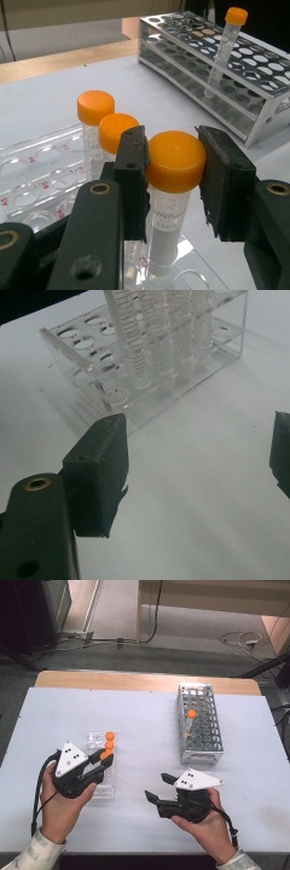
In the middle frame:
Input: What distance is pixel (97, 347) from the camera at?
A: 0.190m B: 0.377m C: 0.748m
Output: A: 0.190m
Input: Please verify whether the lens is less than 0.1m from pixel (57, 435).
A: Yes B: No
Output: B: No
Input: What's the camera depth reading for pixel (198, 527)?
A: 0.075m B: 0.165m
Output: B: 0.165m
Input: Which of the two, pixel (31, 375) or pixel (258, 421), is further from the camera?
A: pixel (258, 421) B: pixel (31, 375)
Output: B: pixel (31, 375)
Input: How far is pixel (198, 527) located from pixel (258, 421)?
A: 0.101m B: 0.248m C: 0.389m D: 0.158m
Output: A: 0.101m
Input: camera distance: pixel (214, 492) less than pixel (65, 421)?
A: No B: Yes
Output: B: Yes
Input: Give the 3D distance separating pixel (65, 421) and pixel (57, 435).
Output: 0.017m
